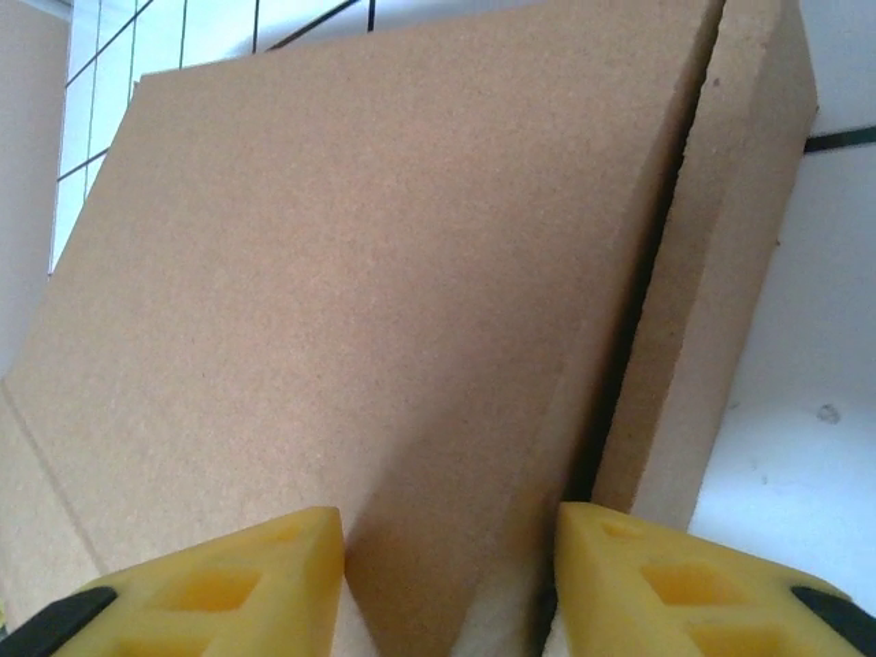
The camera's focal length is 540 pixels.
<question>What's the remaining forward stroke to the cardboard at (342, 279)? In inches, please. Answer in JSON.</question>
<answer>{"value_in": 2}</answer>
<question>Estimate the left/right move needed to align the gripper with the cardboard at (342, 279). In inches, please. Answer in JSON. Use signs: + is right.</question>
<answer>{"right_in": -1}</answer>
